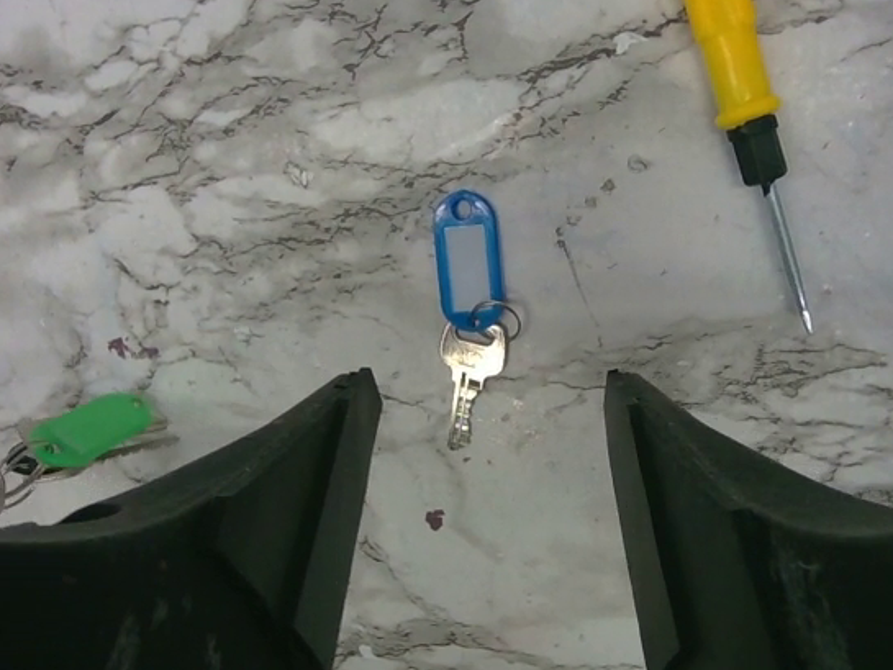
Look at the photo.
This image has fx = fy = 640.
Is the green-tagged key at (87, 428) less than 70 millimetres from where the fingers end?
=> No
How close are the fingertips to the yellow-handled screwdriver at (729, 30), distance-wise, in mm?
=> 120
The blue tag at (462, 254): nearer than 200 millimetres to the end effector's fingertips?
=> Yes
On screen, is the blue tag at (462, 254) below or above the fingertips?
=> Above
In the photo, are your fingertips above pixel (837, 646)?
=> Yes
